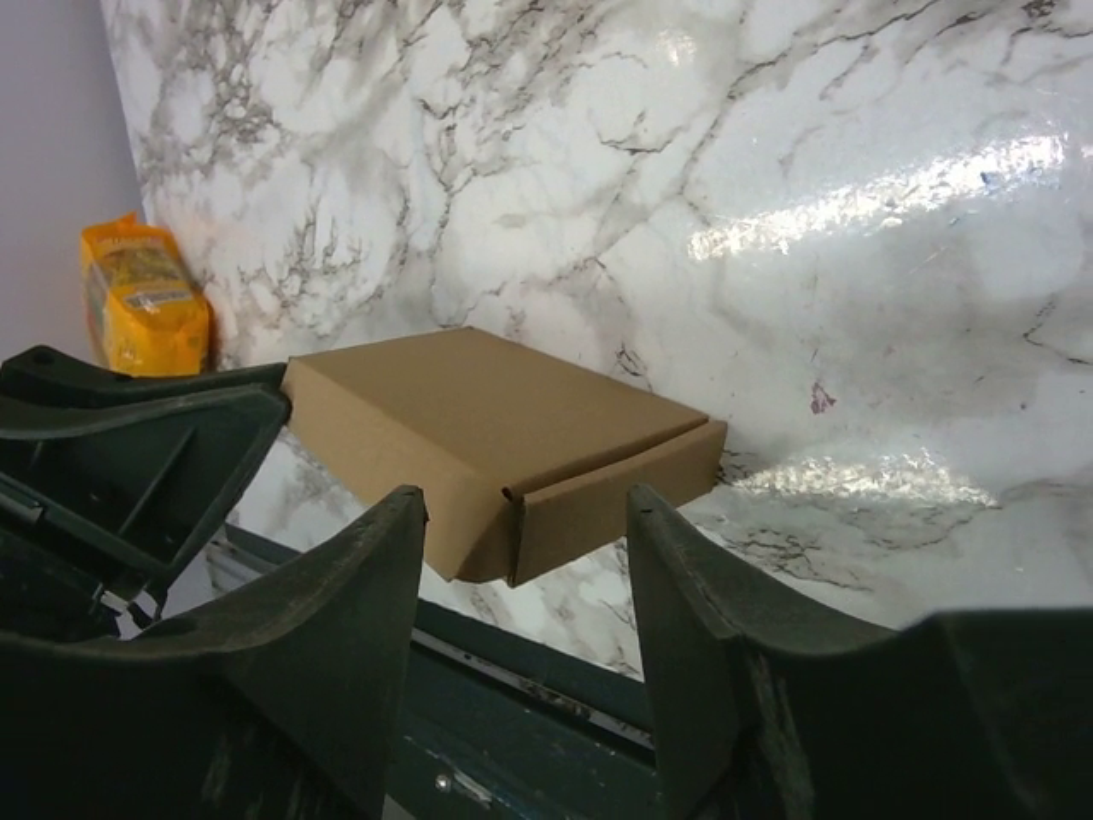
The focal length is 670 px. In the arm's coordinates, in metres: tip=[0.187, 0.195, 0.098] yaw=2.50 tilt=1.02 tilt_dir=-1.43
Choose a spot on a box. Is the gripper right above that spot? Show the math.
Box: pixel (525, 445)
Where the gripper would land: (590, 482)
Gap right in the image ≈ -0.024 m
Gap up in the image ≈ 0.004 m
Image right, in the arm's axes = (cos(yaw), sin(yaw)) = (cos(2.50), sin(2.50)) = (-0.801, 0.598)
Image up, in the arm's axes = (-sin(yaw), cos(yaw)) = (-0.598, -0.801)
Move = gap right × image right + gap up × image up = -0.024 × (-0.801, 0.598) + 0.004 × (-0.598, -0.801) = (0.017, -0.018) m
New position = tip + move = (0.187, 0.195) + (0.017, -0.018) = (0.204, 0.177) m
Distance to move = √(0.017² + (-0.018)²) = 0.025 m
Lined up (within 0.02 m)? 0.025 ≥ 0.02, so no
